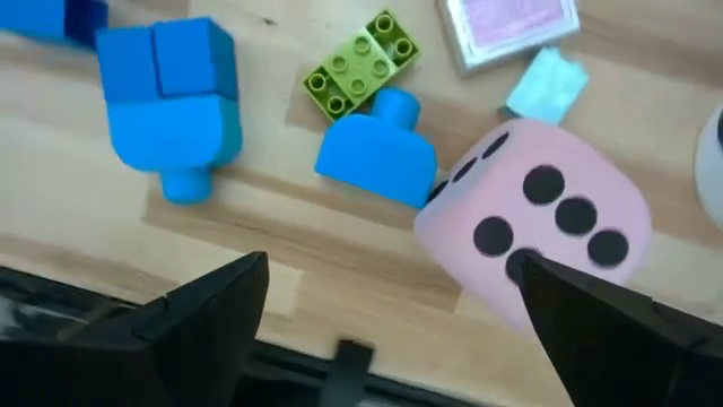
* **the blue block seen at <379, 147> vertical offset from gripper line, end-effector frame:** 1.5 centimeters up.
* **the green block seen at <360, 62> offset from gripper (L/R):** 1.1 centimeters left.
* **sideways move to the pink die:** 6.2 centimeters right.
* **remaining gripper advance to the green block seen at <360, 62>:** 12.2 centimeters.
* **the blue block seen at <379, 147> ahead of fingertips along the approach axis:** 10.1 centimeters.
